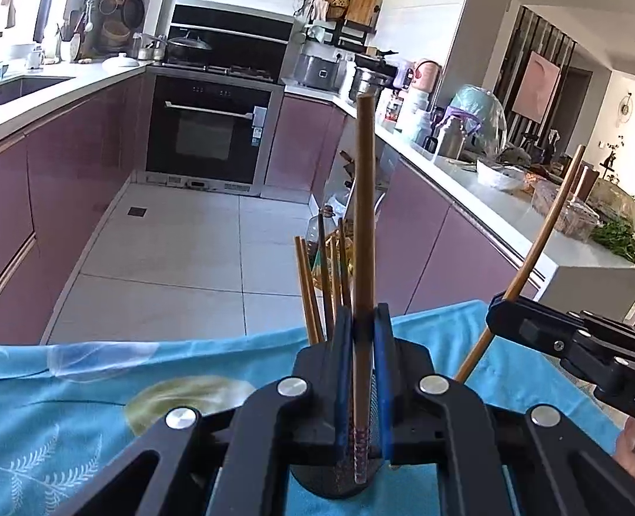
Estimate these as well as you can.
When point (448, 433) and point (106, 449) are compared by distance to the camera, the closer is point (448, 433).
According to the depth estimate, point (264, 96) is 209 centimeters from the camera.
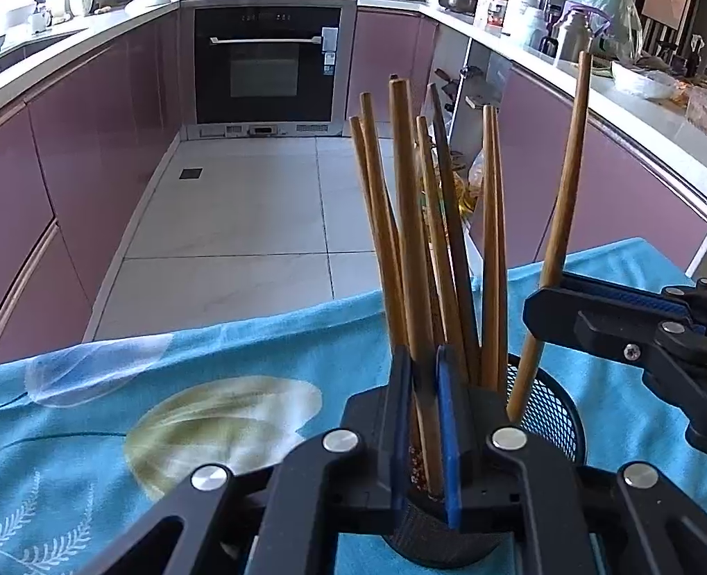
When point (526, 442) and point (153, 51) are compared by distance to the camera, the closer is point (526, 442).
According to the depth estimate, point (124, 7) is 158 centimeters from the camera.
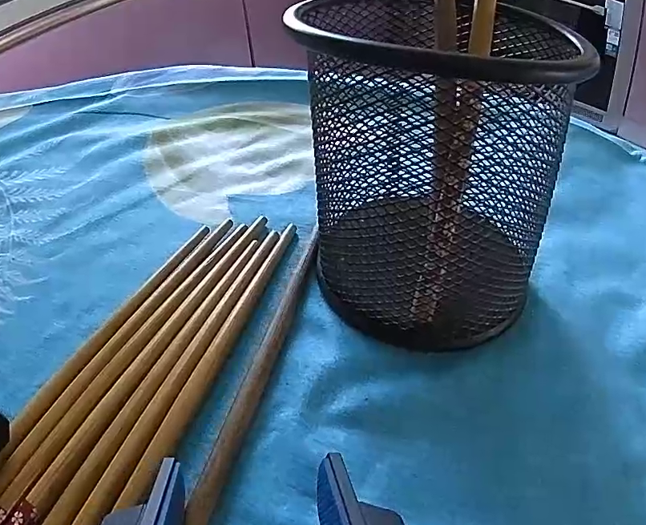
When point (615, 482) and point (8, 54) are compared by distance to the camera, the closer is point (615, 482).
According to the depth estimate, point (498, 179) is 12 centimeters from the camera.
